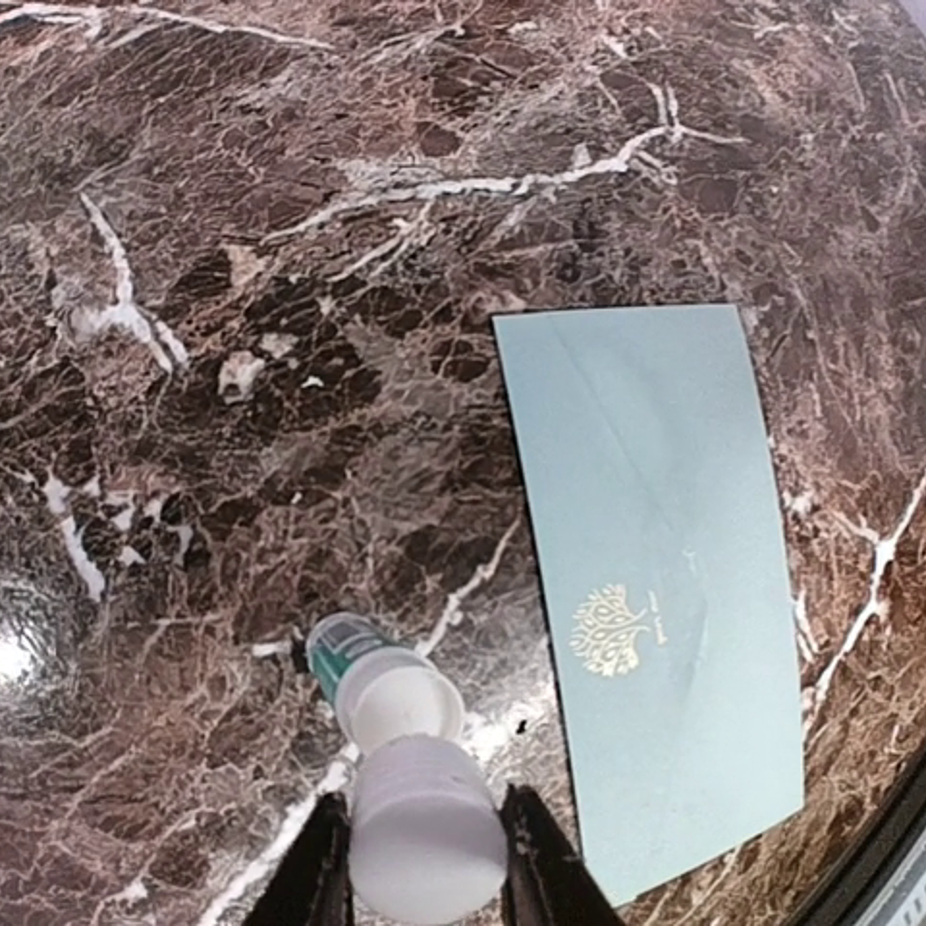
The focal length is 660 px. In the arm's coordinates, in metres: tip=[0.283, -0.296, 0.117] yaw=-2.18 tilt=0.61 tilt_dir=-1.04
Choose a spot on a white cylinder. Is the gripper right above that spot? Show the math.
White cylinder: at (427, 844)
Where the gripper would land: (429, 817)
Gap right in the image ~ -0.004 m
Gap up in the image ~ 0.001 m
Image right, in the arm's axes = (cos(yaw), sin(yaw)) = (cos(-2.18), sin(-2.18)) = (-0.572, -0.820)
Image up, in the arm's axes = (-sin(yaw), cos(yaw)) = (0.820, -0.572)
Move = gap right * image right + gap up * image up = -0.004 * (-0.572, -0.820) + 0.001 * (0.820, -0.572) = (0.003, 0.003) m
New position = tip + move = (0.283, -0.296) + (0.003, 0.003) = (0.286, -0.293) m
Distance to move = sqrt(0.003**2 + 0.003**2) = 0.004 m
Lined up (within 0.02 m)? 0.004 < 0.02, so yes
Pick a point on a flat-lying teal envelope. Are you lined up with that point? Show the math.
Flat-lying teal envelope: at (643, 442)
Where the gripper would land: (429, 817)
Gap right in the image ~ 0.107 m
Gap up in the image ~ 0.077 m
Image right, in the arm's axes = (cos(yaw), sin(yaw)) = (cos(-2.18), sin(-2.18)) = (-0.572, -0.820)
Image up, in the arm's axes = (-sin(yaw), cos(yaw)) = (0.820, -0.572)
Move = gap right * image right + gap up * image up = 0.107 * (-0.572, -0.820) + 0.077 * (0.820, -0.572) = (0.002, -0.132) m
New position = tip + move = (0.283, -0.296) + (0.002, -0.132) = (0.285, -0.428) m
Distance to move = sqrt(0.002**2 + (-0.132)**2) = 0.132 m
Lined up (within 0.02 m)? 0.132 >= 0.02, so no
